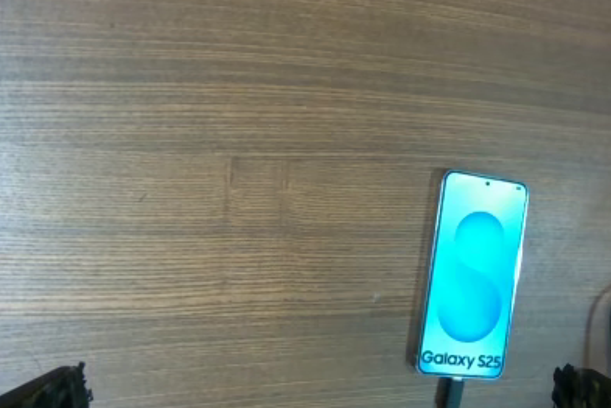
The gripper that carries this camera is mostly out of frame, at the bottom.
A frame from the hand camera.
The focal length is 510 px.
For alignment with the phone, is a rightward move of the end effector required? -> Yes.
